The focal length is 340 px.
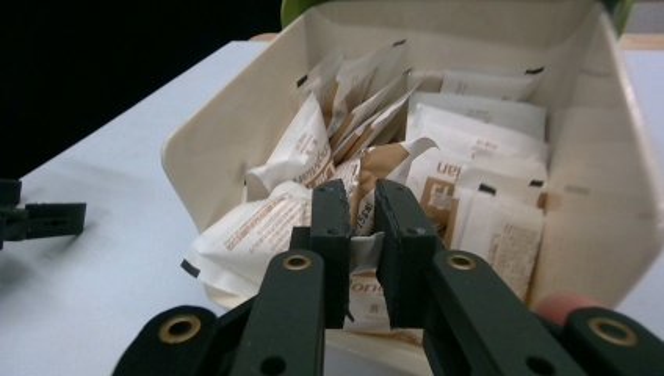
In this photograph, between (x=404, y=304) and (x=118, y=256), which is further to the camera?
(x=118, y=256)

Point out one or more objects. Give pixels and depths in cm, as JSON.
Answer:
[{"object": "drawer", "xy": [602, 157], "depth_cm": 9.5}, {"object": "sachet", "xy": [365, 295], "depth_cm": 10.1}]

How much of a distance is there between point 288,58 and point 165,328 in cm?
14.5

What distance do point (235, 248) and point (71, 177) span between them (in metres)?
0.28

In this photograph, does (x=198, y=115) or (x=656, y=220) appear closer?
(x=656, y=220)

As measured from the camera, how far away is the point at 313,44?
0.613ft

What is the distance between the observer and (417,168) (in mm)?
147

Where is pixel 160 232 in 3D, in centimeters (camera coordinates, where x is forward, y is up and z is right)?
(24.6, -3.3, -12.4)

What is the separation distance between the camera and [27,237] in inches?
8.87

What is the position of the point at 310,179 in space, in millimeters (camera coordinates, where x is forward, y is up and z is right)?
(171, 4, -10)

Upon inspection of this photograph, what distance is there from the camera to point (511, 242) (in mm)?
128

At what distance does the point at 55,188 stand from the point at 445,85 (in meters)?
0.35

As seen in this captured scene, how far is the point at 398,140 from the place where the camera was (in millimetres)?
180

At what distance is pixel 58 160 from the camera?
0.35m

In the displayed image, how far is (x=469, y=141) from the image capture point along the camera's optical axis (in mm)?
143

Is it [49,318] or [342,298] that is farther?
[49,318]

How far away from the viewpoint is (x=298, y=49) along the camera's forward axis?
0.18 metres

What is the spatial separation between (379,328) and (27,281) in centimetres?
25.2
